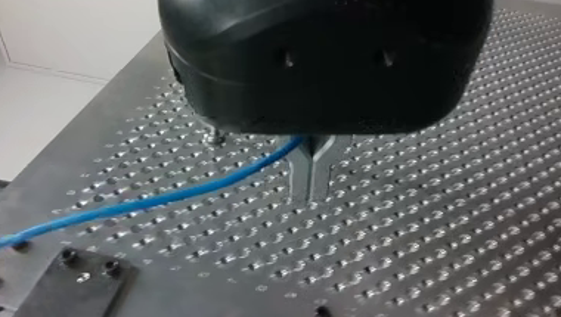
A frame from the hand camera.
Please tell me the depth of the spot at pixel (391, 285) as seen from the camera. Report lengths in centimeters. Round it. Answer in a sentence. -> The spot at pixel (391, 285) appears at a camera distance of 31 centimeters.
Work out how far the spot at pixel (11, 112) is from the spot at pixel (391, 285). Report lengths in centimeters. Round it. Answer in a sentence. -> As the crow flies, the spot at pixel (11, 112) to the spot at pixel (391, 285) is 156 centimeters.
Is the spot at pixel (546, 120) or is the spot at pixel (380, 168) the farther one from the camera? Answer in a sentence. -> Of the pair the spot at pixel (546, 120) and the spot at pixel (380, 168), the one farther out is the spot at pixel (546, 120).
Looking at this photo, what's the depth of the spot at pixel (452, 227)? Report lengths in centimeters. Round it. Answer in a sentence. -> From the viewpoint of this photo, the spot at pixel (452, 227) is 36 centimeters away.
